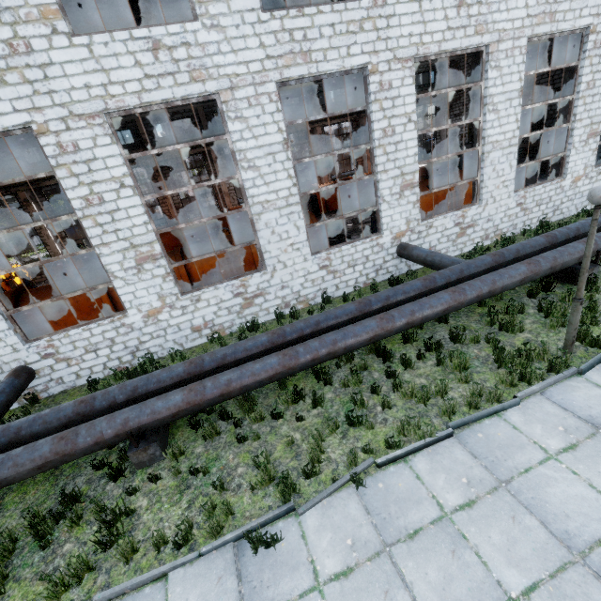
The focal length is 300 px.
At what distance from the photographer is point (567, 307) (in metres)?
7.40

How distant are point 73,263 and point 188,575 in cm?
2029

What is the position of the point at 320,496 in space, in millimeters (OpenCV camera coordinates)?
(322, 3123, 4793)

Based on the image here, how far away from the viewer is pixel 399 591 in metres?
3.70

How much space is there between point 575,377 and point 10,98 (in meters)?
13.5

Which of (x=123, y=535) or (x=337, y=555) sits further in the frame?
(x=123, y=535)

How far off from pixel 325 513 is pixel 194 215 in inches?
1676

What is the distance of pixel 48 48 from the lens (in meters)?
6.73

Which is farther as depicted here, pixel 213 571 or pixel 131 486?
pixel 131 486

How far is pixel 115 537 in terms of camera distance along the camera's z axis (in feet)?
16.1

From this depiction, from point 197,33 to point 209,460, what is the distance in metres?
9.94

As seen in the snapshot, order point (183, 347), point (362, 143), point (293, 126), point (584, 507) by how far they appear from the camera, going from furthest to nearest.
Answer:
point (362, 143), point (293, 126), point (183, 347), point (584, 507)

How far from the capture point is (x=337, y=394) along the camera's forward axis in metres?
6.86

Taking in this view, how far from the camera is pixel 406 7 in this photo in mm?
8688

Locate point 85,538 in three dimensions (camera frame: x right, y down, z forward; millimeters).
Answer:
(-3646, 4044, 5105)

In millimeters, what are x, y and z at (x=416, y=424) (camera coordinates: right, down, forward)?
(2212, 2373, 5730)

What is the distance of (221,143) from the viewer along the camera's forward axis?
925 inches

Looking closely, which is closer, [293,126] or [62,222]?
[293,126]

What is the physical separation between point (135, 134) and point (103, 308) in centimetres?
1732

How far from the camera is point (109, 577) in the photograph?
450 centimetres

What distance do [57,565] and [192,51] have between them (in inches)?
429

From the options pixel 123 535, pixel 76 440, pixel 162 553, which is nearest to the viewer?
pixel 162 553

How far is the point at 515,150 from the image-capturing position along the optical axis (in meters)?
11.6
